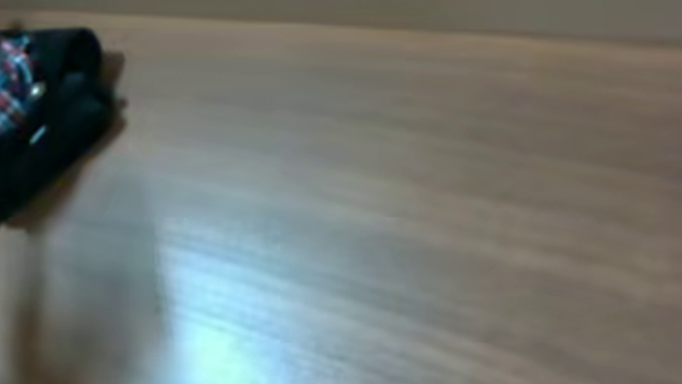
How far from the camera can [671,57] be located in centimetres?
43.8

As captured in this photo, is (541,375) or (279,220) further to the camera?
(279,220)

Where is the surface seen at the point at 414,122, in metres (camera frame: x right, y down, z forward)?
(0.052, -0.051, 0.477)

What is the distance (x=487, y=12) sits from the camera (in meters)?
0.481

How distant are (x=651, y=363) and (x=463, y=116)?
0.656 feet

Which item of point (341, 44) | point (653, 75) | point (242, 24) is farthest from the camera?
point (242, 24)

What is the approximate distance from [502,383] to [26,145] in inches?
17.47

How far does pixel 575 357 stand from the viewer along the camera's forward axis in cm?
36.0

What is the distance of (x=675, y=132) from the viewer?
411mm

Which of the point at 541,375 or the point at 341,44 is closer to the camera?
the point at 541,375

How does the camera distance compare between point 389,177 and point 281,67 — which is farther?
point 281,67

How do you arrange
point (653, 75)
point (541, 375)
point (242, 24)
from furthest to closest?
point (242, 24), point (653, 75), point (541, 375)

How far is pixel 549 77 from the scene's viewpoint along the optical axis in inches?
18.11

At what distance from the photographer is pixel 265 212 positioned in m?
0.477

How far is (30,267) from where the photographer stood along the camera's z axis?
0.526 m

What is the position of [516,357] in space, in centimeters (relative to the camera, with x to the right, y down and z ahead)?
(9.7, 9.3, 36.9)

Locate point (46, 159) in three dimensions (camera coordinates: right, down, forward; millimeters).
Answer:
(-269, -30, 554)

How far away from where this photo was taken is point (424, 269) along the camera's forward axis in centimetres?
41.4

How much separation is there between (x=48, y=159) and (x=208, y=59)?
175 millimetres

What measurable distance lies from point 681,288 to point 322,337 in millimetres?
205

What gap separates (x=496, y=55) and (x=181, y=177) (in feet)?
0.874

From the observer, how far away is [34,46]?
59.0 cm

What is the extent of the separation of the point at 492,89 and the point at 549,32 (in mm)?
59
